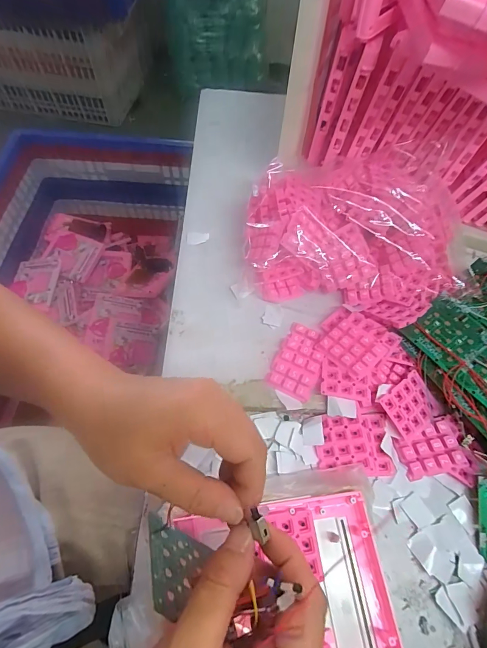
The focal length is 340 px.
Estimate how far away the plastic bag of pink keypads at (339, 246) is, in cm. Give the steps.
Endpoints: (246, 236), (456, 236)
True size ≈ 26.1 cm
Size in the image = 456 - 246 = 210 px
Distance = focal length × true size / size in the image = 340 × 26.1 / 210 = 42.3 cm
